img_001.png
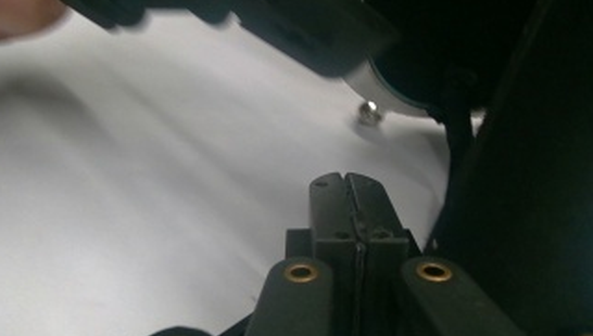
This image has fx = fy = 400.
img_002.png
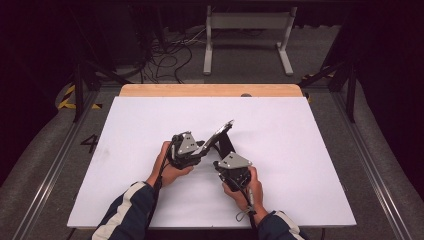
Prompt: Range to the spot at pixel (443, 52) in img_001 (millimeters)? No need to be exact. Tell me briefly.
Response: 141 millimeters.

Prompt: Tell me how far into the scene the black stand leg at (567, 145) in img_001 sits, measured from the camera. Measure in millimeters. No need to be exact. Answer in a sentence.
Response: I'd estimate 100 millimeters.

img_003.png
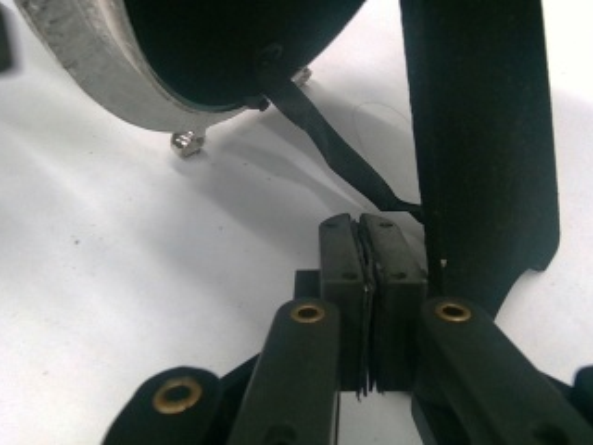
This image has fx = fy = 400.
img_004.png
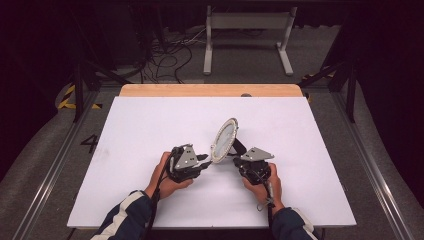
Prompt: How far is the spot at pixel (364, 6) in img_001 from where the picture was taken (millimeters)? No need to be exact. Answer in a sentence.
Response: It's about 110 millimeters away.

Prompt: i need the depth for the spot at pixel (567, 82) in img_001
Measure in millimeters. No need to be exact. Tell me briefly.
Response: About 99 millimeters from the camera.

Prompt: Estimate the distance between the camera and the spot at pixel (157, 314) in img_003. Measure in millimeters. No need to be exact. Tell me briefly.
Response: Close to 117 millimeters.

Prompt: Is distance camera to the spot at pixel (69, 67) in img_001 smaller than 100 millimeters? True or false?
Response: False.

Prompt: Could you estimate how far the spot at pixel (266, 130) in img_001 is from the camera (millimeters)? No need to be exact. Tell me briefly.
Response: Estimated at 174 millimeters.

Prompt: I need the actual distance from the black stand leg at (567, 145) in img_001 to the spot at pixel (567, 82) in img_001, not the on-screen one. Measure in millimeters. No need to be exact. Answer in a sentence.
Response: It comes to 16 millimeters.

